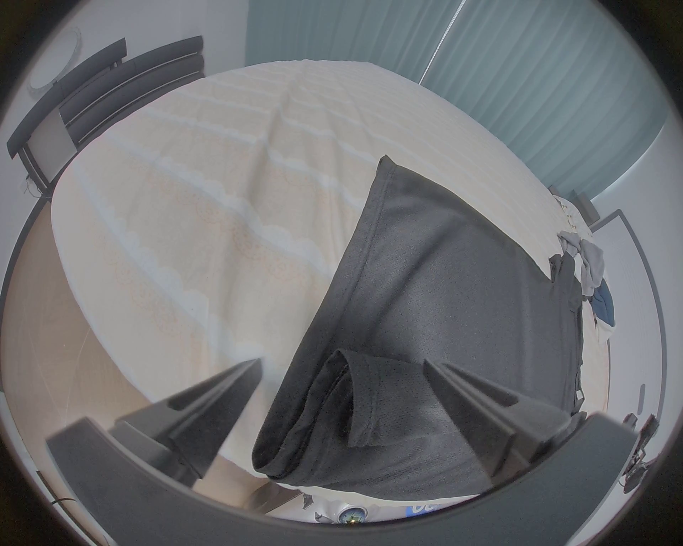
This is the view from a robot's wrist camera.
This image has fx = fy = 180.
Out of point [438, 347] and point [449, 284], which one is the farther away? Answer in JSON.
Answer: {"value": "point [449, 284]"}
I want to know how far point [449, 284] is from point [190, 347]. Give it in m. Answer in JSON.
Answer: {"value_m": 0.194}
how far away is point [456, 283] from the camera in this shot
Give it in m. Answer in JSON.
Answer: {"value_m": 0.148}
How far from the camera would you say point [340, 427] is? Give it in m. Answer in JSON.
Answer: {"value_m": 0.083}
